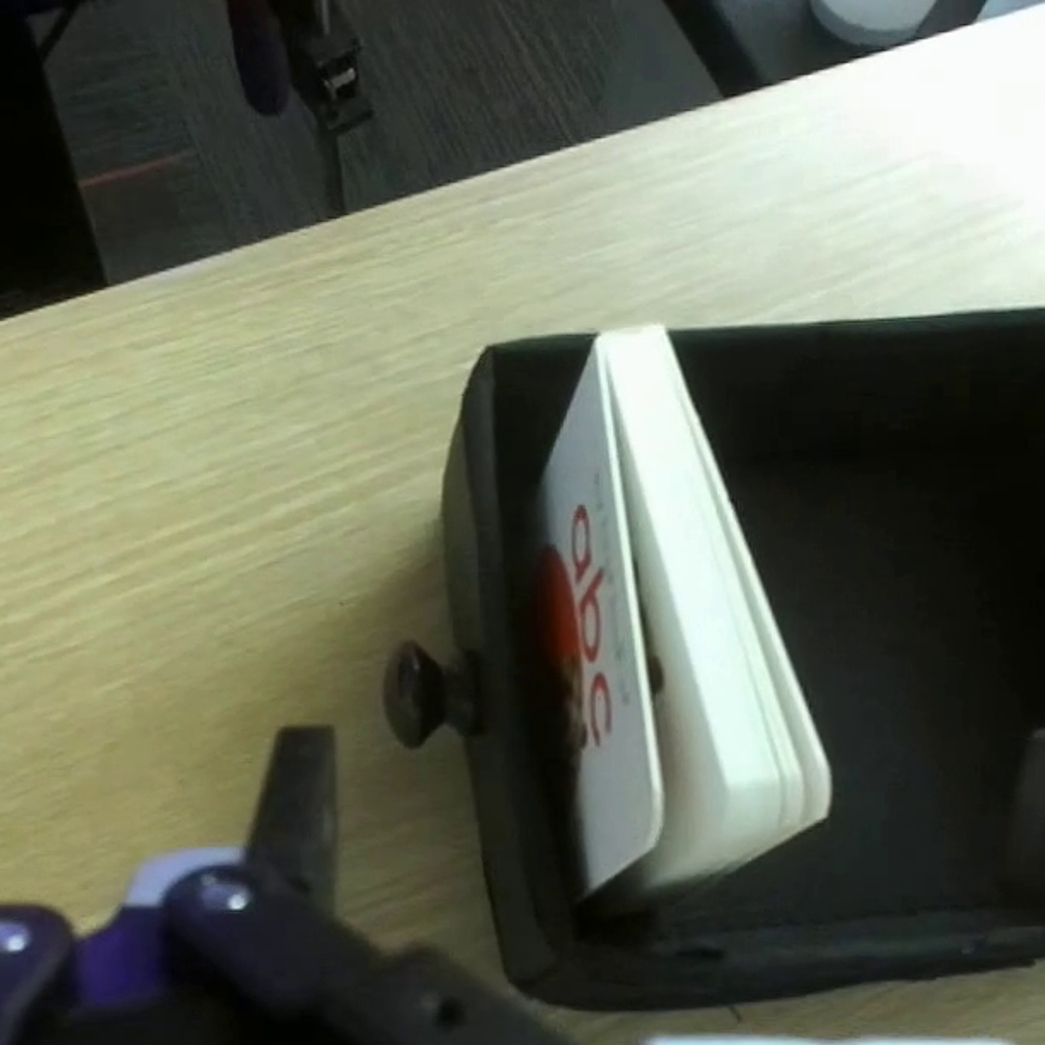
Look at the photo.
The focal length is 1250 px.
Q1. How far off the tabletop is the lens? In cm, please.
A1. The camera is at 28.7 centimeters.

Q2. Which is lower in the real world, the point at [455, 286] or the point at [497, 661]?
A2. The point at [455, 286] is lower.

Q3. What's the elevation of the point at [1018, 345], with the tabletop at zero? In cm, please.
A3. Its height is 5.4 centimeters.

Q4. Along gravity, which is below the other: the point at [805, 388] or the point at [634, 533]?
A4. The point at [805, 388] is lower.

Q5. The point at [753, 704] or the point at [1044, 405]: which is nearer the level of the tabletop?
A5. The point at [1044, 405] is lower.

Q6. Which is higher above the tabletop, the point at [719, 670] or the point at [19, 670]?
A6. The point at [719, 670] is higher.

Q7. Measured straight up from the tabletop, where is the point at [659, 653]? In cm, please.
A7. Its height is 8.4 centimeters.

